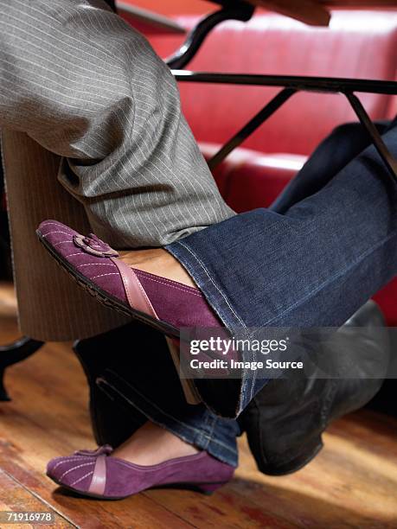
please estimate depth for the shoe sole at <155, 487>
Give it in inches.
55.7in
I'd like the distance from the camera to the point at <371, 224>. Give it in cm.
125.0cm
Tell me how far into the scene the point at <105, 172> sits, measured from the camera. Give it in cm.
117.2cm
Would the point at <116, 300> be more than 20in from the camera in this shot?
yes
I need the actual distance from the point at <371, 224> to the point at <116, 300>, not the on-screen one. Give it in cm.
31.0cm
